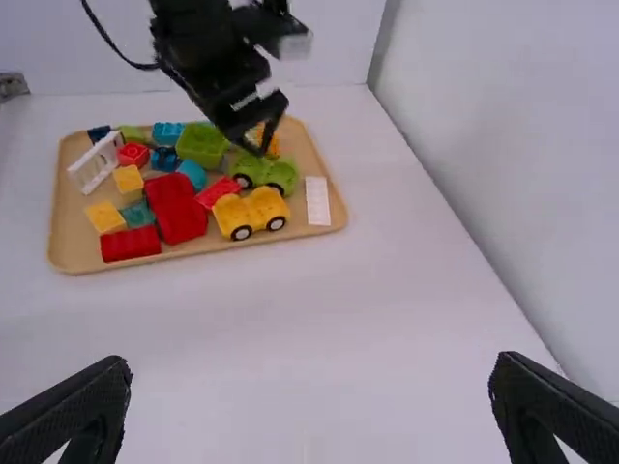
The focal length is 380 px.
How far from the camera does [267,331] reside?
0.423 m

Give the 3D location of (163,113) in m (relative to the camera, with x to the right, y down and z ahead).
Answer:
(-0.253, -0.213, 0.652)

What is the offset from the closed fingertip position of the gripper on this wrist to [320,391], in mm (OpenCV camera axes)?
(9, 125, 293)

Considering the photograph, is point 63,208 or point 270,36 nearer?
point 270,36

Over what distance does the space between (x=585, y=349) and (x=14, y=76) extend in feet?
2.960

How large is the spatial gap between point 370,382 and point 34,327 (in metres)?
0.356

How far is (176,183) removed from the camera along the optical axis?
49.4 cm

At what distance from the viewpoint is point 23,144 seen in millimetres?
558

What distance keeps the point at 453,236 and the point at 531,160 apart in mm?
143

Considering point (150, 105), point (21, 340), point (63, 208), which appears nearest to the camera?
point (21, 340)

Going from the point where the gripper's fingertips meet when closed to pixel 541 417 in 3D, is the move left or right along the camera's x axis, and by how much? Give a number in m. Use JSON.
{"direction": "right", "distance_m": 0.046}

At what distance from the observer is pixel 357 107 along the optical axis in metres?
0.748

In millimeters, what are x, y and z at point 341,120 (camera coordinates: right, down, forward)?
(58, -218, 710)

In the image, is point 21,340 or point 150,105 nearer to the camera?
point 21,340

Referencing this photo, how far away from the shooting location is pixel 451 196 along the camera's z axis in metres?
0.634

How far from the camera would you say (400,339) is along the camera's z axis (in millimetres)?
438

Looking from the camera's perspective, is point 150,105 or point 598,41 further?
point 150,105

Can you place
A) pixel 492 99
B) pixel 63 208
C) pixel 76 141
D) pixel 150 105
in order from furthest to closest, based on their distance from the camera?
pixel 150 105 > pixel 76 141 > pixel 492 99 > pixel 63 208

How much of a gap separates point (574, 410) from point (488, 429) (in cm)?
38.6

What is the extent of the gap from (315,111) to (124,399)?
26.95 inches

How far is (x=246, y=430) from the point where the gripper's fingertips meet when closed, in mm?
306

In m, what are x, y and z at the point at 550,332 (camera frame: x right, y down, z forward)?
(0.307, 0.122, 0.480)

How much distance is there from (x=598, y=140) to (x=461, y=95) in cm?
22.9

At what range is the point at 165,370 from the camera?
381 millimetres

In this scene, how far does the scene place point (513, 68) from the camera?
0.487 metres

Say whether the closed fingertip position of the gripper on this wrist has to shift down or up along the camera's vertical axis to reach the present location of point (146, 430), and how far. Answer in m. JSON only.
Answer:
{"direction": "down", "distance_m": 0.143}

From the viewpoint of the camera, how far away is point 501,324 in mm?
472
